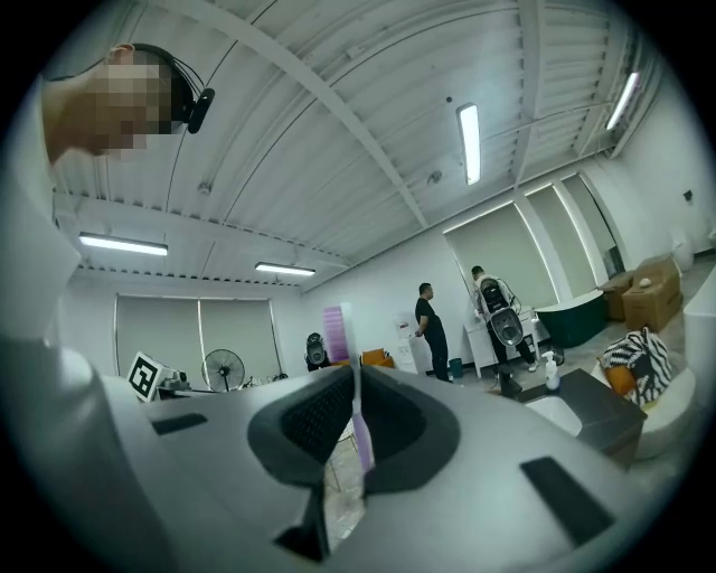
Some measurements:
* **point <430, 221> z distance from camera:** 2.86 metres.
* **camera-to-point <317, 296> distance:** 4.56 metres.
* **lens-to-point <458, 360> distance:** 2.35 metres.
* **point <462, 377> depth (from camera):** 2.23 metres.
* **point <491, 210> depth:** 2.48 metres.
